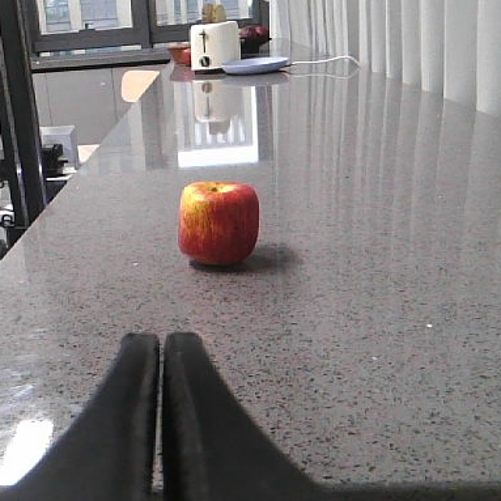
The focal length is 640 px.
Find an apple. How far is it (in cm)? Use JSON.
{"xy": [219, 224], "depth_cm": 50.4}
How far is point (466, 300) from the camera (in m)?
0.440
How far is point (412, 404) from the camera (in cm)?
33.2
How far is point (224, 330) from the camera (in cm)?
42.5
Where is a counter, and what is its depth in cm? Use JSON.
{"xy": [399, 359], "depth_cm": 37.4}
